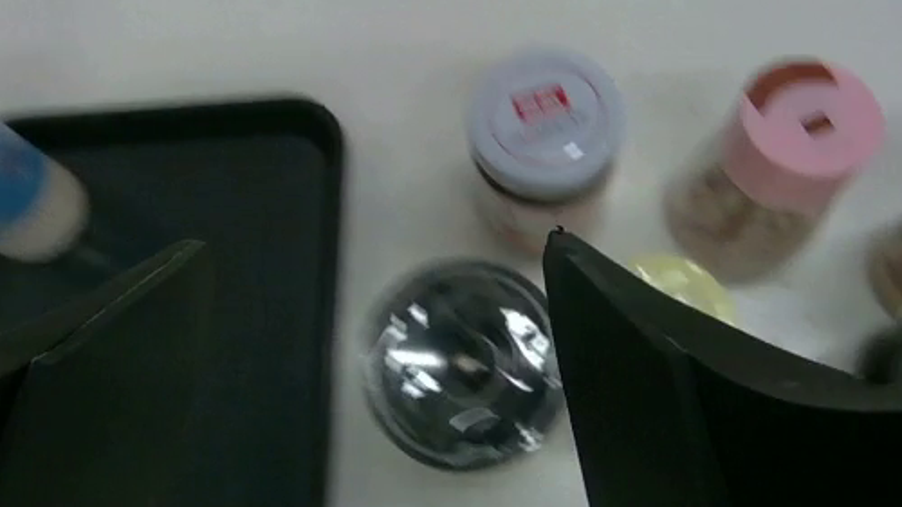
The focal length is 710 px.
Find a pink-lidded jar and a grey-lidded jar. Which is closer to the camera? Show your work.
Pink-lidded jar: at (807, 127), depth ≈ 24.6 cm
Grey-lidded jar: at (547, 110), depth ≈ 27.9 cm
Comparison: 24.6 < 27.9
Answer: pink-lidded jar
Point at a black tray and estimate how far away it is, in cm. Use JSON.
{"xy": [242, 177], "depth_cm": 39.9}
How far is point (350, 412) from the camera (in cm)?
33.6
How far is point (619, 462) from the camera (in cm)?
10.1
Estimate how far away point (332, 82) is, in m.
0.415
